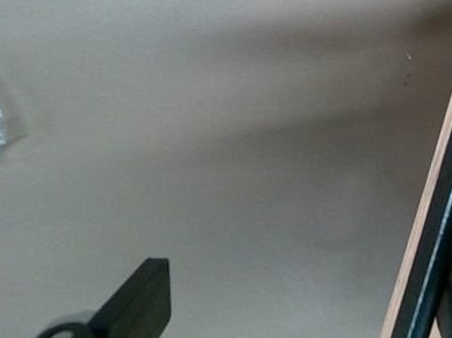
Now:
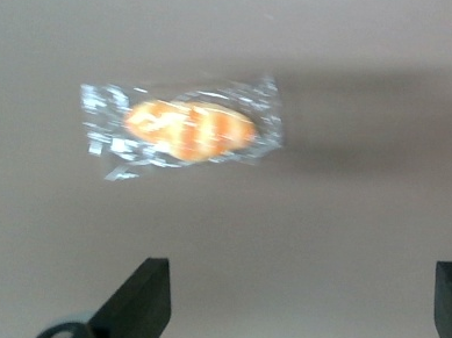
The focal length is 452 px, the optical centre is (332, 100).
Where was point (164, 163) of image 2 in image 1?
out of view
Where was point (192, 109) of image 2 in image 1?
out of view
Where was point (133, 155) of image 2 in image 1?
out of view
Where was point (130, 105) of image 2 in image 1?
out of view
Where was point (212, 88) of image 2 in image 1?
out of view
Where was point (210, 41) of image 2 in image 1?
out of view
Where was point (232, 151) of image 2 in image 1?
out of view
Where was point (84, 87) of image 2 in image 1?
out of view
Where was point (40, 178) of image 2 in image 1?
out of view
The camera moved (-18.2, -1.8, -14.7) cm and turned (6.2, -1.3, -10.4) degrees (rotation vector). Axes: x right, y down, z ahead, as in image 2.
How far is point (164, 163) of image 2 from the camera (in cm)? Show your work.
In image 1: out of view, so can't triangulate
Estimated depth ≈ 49.4 cm
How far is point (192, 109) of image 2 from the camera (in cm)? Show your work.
In image 1: out of view, so can't triangulate
Estimated depth ≈ 46.3 cm
